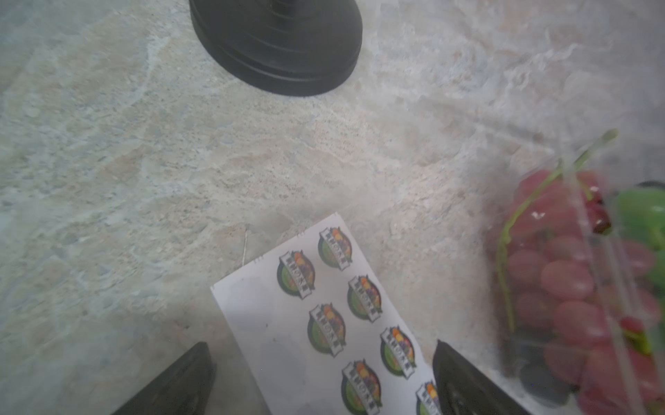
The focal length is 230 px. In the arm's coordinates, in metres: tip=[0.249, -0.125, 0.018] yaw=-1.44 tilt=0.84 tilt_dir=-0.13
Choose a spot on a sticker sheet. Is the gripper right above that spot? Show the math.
Sticker sheet: pixel (331, 349)
Spot straight below the gripper: (314, 343)
Offset right in the image ≈ 0.008 m
Offset up in the image ≈ -0.002 m
Image right, in the arm's axes = (cos(yaw), sin(yaw)) = (cos(-1.44), sin(-1.44)) = (0.130, -0.991)
Image up, in the arm's axes = (-sin(yaw), cos(yaw)) = (0.991, 0.130)
Move = offset right * image right + offset up * image up = 0.008 * (0.130, -0.991) + (-0.002) * (0.991, 0.130) = (-0.001, -0.008) m
New position = tip + move = (0.249, -0.125) + (-0.001, -0.008) = (0.248, -0.133) m
Distance to move = sqrt((-0.001)^2 + (-0.008)^2) = 0.008 m
Lined up (within 0.02 m)? 0.008 < 0.02, so yes
